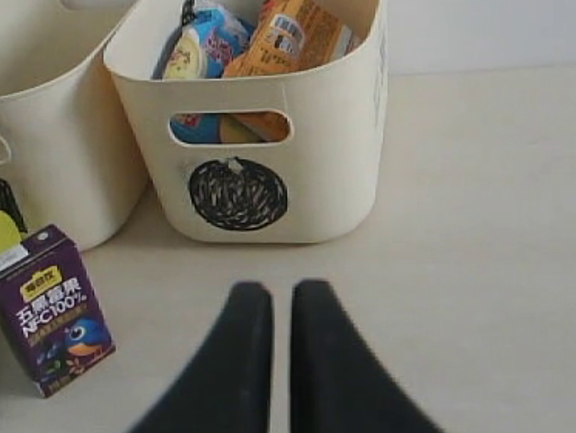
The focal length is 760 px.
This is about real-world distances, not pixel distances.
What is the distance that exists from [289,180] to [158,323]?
0.408 ft

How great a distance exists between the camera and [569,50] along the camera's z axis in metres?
0.65

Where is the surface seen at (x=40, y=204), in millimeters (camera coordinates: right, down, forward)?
(-167, -8, 519)

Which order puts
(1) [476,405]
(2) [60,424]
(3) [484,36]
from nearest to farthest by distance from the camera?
1. (1) [476,405]
2. (2) [60,424]
3. (3) [484,36]

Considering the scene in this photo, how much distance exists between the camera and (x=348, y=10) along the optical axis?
62.8cm

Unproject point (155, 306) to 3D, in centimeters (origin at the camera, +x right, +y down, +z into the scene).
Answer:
(-8.7, 5.9, 51.1)

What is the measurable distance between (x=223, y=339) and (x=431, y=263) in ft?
1.37

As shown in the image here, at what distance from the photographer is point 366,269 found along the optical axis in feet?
1.66

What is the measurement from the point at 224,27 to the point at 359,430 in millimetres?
554

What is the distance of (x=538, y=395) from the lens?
1.365 feet

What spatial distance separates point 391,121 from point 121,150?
0.23 meters

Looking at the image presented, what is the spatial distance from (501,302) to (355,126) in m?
0.14

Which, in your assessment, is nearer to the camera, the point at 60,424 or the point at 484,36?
the point at 60,424

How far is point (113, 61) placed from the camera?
0.49 metres

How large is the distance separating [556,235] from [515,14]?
8.96 inches

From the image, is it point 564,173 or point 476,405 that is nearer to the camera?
point 476,405

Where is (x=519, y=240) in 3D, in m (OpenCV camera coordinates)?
(0.152, 0.015, 0.506)

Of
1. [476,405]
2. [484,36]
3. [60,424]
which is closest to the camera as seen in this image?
[476,405]

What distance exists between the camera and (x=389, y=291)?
0.49m

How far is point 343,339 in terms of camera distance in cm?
9.8

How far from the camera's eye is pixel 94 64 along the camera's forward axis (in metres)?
0.49

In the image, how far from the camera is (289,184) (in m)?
0.49

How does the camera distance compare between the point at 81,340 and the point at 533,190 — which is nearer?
the point at 81,340
